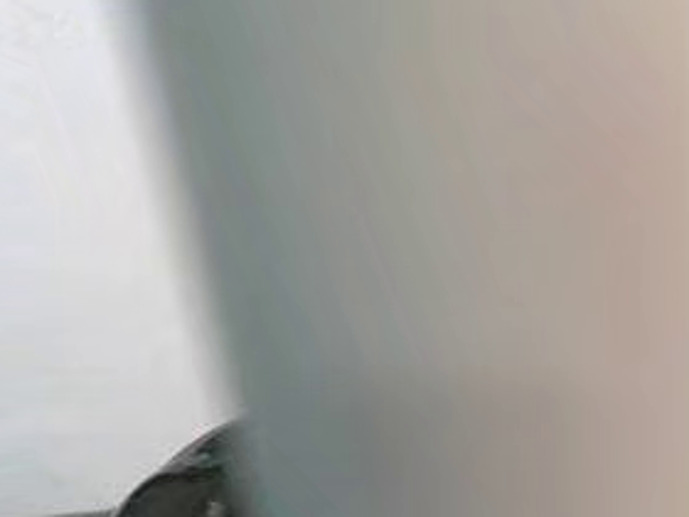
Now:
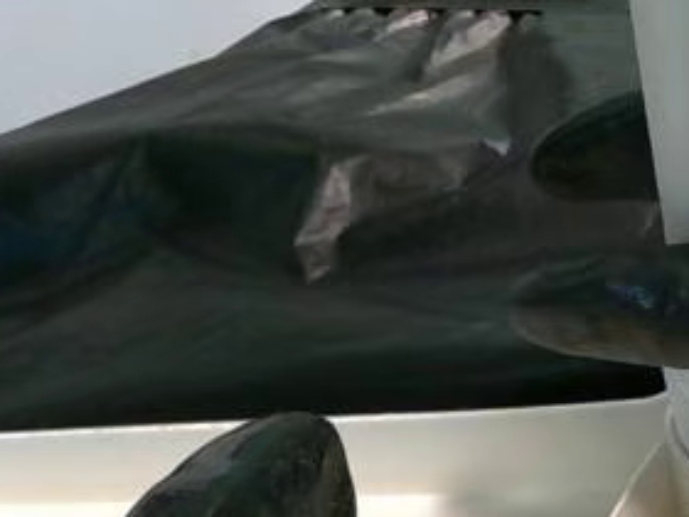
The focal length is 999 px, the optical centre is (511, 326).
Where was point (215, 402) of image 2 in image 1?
out of view
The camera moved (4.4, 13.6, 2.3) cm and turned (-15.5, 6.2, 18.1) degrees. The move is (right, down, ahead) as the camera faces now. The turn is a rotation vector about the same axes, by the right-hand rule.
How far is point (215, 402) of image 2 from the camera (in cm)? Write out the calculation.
Same point in image 1: out of view, so can't triangulate
Depth by eye ≈ 29.4 cm
